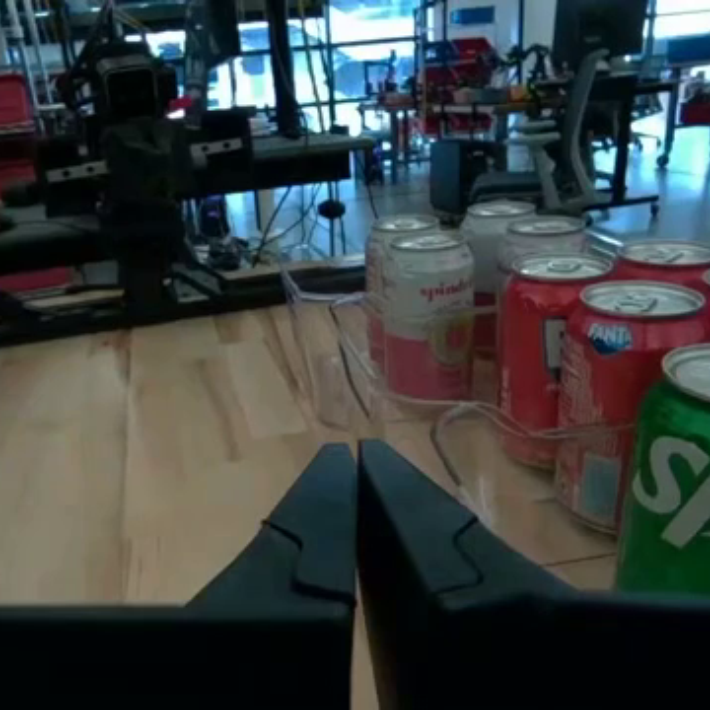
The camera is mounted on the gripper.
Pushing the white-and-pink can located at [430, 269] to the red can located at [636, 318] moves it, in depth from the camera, closer
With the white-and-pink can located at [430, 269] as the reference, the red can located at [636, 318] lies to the right in the picture.
